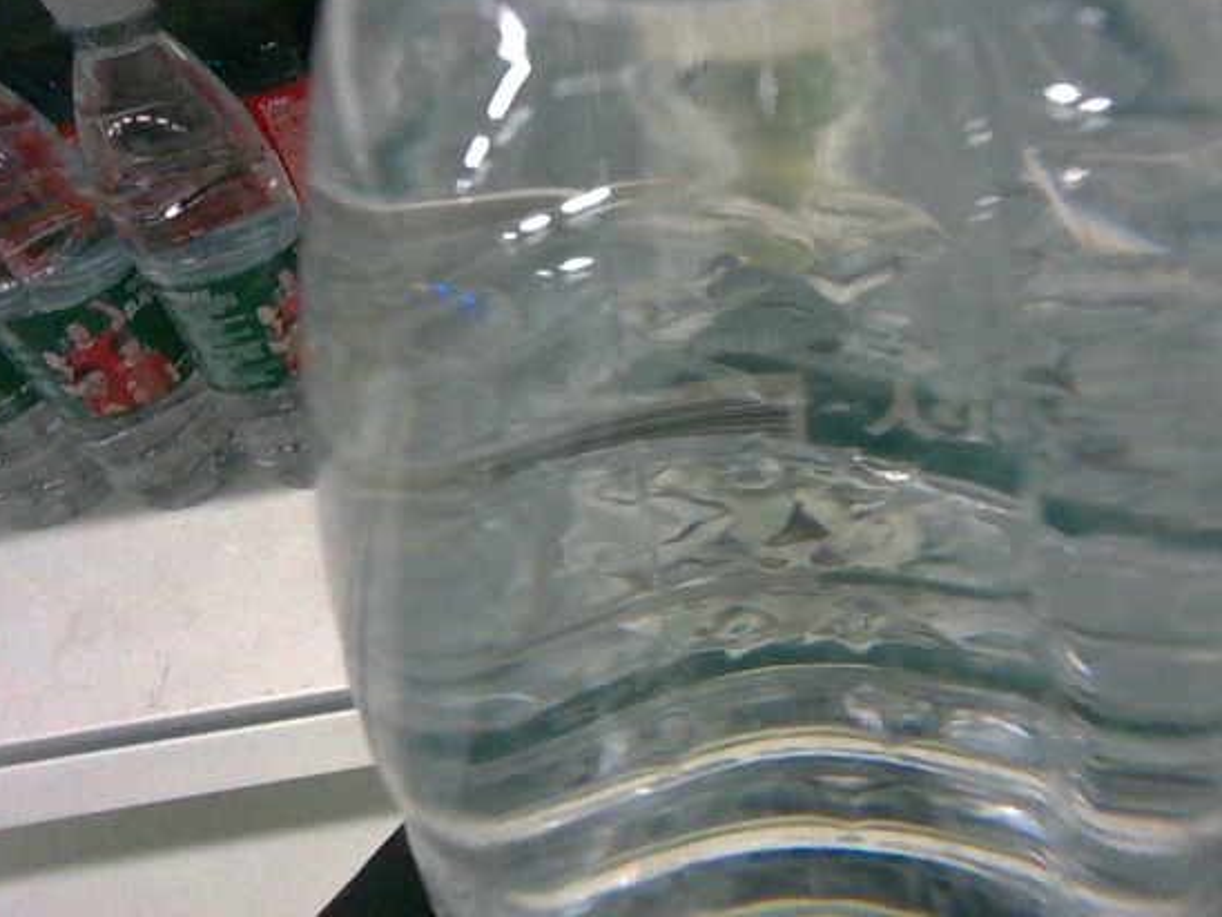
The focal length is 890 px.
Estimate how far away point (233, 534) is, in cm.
40.0
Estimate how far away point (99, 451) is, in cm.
36.8
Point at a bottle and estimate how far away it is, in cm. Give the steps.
Location: (190, 181)
Opposite edges: (130, 247), (277, 162)
Size in pixels = sqrt((277 - 130)^2 + (247 - 162)^2) = 170 px
Actual size: about 6.1 cm
Depth = focal length * actual size / size in pixels = 890 * 6.1 / 170 = 31.9 cm
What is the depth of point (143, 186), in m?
0.31
